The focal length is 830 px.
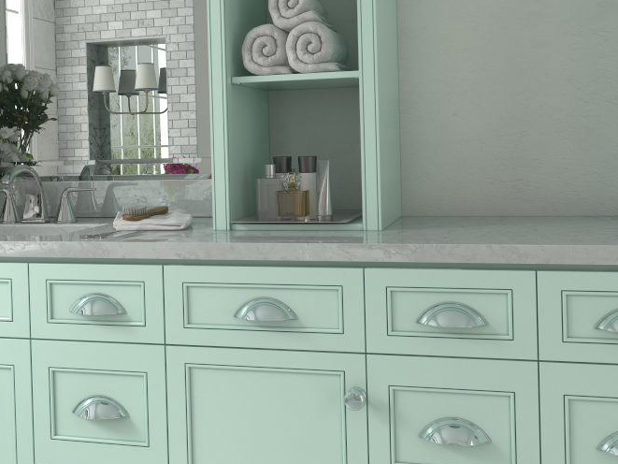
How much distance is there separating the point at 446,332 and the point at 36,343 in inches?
44.0

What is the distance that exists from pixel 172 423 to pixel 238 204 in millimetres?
669

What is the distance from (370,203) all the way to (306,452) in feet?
2.23

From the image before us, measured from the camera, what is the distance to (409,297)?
205 centimetres

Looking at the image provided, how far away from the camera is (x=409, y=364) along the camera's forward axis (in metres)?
2.06

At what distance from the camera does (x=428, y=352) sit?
2.05m

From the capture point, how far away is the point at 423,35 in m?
2.67

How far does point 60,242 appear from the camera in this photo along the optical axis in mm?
2248

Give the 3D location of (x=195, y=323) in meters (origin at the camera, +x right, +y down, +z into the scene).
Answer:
(-0.30, 0.24, 2.19)

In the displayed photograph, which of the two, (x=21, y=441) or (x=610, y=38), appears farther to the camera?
(x=610, y=38)

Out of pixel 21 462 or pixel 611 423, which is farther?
pixel 21 462

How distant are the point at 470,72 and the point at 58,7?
1.51 meters

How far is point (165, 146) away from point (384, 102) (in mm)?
897

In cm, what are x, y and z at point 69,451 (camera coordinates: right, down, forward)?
(-66, 60, 231)

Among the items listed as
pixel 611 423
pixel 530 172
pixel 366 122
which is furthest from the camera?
pixel 530 172

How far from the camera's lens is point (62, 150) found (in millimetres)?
3020

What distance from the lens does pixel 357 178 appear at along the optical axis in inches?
109

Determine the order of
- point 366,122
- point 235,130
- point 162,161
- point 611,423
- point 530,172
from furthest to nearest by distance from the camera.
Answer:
1. point 162,161
2. point 530,172
3. point 235,130
4. point 366,122
5. point 611,423

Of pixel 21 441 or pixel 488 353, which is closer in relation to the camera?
pixel 488 353

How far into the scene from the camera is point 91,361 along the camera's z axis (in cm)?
227

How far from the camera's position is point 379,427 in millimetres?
2098

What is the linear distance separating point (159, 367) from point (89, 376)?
21 centimetres

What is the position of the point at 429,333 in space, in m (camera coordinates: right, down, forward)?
(0.29, 0.24, 2.04)
